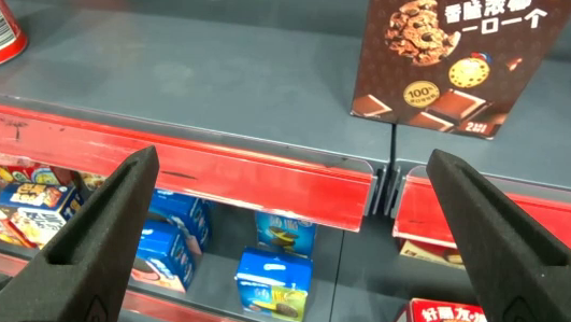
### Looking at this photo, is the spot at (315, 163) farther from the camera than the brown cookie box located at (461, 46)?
yes

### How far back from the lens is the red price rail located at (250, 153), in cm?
22.7 centimeters

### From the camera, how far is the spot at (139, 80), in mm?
274 millimeters

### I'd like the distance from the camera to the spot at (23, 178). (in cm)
65.8 centimeters

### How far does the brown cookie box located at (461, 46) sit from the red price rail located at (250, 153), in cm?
13.3 centimeters

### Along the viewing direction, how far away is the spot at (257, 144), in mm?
231 millimeters

